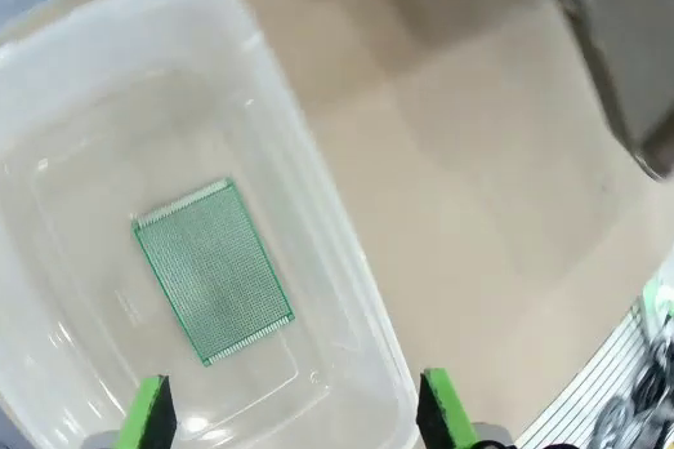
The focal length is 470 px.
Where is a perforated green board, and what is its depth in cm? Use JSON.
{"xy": [201, 245], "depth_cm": 33.1}
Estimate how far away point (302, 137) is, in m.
0.24
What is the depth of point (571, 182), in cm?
45.1
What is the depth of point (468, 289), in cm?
41.5
